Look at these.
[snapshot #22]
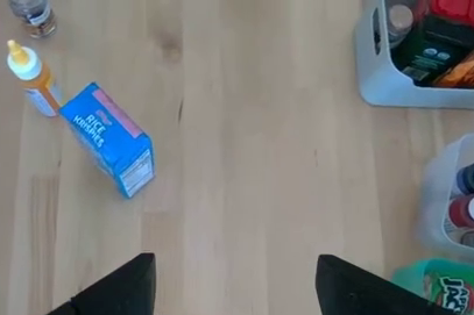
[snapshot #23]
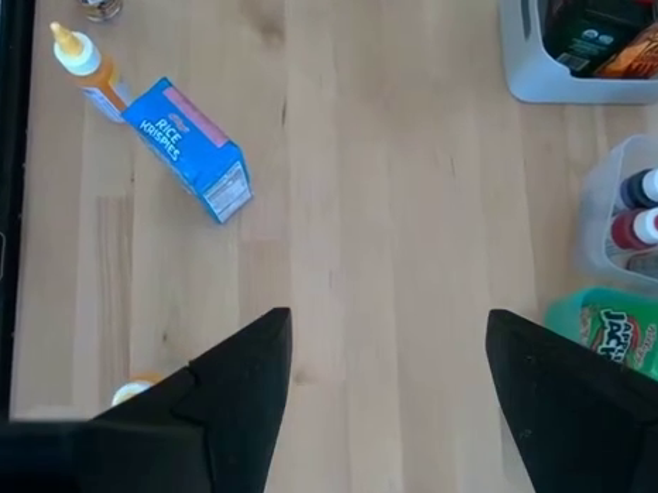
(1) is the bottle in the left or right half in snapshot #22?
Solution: left
